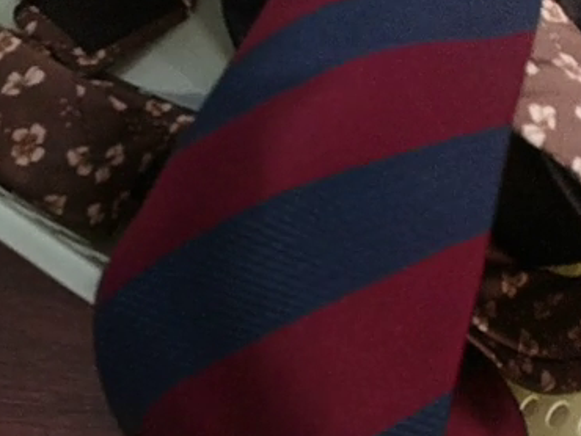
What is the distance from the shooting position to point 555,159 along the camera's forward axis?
0.116 meters

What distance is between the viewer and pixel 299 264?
0.262 ft

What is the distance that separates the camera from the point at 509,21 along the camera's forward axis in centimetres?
10.7

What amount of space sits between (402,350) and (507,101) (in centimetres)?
5.5

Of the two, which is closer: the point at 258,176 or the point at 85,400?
the point at 258,176

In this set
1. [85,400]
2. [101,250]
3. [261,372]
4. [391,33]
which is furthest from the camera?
[85,400]

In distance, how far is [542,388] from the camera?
5.64 inches

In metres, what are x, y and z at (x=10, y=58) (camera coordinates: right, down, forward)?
(-0.076, -0.046, 0.128)

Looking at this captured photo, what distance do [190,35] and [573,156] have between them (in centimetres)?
13.9

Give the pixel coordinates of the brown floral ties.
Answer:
(49, 126)

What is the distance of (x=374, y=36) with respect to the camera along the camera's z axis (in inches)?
4.03

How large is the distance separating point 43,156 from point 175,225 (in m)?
0.061

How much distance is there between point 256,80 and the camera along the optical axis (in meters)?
0.100

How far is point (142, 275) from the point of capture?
0.286 feet

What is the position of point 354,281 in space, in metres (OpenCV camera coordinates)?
(0.010, 0.009, 0.078)

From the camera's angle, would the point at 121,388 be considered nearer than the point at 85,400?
Yes

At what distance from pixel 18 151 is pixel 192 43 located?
3.37 inches

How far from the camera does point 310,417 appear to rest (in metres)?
0.070
